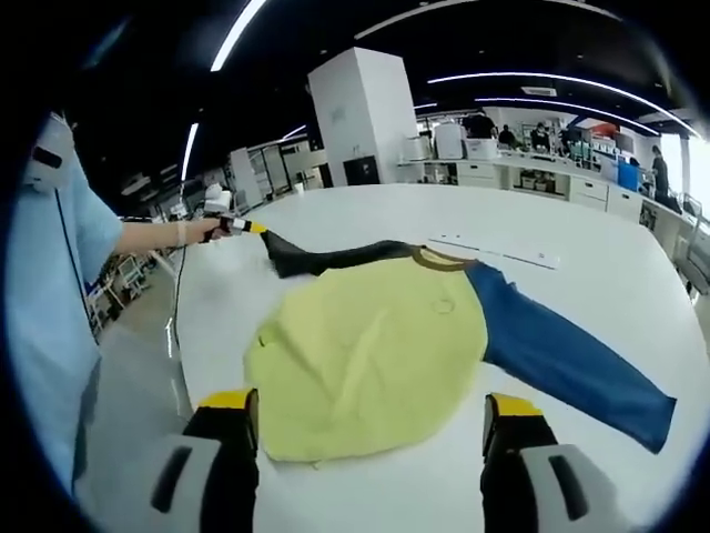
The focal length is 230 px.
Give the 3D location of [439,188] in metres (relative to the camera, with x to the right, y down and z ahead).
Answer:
(0.331, -0.434, 0.963)

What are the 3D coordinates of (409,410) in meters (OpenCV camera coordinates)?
(0.042, 0.123, 0.203)

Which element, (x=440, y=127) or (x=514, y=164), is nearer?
(x=514, y=164)

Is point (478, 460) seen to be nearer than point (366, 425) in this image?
Yes

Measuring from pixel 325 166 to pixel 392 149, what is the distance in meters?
1.23

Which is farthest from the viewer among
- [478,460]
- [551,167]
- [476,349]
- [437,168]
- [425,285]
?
[437,168]

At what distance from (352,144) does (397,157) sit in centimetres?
60.9

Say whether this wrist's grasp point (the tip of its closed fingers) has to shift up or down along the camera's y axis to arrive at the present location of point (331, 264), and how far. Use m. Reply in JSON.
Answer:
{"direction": "up", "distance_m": 0.097}

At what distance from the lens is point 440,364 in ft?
0.79

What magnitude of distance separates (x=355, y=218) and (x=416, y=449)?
710 millimetres

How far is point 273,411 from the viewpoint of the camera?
0.23 m

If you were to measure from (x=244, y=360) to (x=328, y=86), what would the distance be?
3500mm

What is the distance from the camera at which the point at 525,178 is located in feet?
10.88

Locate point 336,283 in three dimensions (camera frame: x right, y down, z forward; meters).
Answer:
(-0.055, -0.001, 0.427)

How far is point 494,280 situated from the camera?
1.092 feet

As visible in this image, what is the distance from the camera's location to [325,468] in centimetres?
16.7

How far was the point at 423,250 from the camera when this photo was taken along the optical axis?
0.47 m

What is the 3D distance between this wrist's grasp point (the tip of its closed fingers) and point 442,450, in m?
0.11

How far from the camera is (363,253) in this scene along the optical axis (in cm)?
50.6

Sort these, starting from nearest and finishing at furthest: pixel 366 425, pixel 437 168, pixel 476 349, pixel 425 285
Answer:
1. pixel 366 425
2. pixel 476 349
3. pixel 425 285
4. pixel 437 168

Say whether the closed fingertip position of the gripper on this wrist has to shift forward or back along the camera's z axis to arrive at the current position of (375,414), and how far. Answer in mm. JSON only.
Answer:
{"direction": "forward", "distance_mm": 78}

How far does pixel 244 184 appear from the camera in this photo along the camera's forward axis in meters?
4.76

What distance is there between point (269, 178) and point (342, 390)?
6104 millimetres

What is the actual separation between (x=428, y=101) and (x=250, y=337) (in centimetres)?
648.5

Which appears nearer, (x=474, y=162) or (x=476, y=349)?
(x=476, y=349)

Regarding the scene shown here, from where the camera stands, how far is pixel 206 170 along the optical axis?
13.902 feet

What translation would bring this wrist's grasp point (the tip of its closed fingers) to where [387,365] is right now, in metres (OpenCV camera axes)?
(0.013, 0.038, 0.128)
